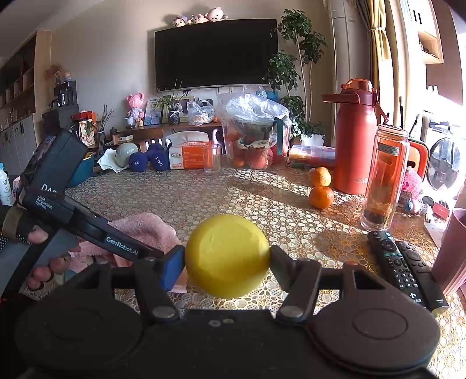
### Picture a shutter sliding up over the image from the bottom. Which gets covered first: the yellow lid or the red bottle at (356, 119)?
the yellow lid

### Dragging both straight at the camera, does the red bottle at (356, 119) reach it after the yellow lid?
yes

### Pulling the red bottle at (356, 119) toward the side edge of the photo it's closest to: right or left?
right

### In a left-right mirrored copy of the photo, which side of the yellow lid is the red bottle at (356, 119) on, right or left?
left

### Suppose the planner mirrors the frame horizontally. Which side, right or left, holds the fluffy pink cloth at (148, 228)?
right

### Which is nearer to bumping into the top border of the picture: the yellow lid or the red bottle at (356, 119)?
the red bottle

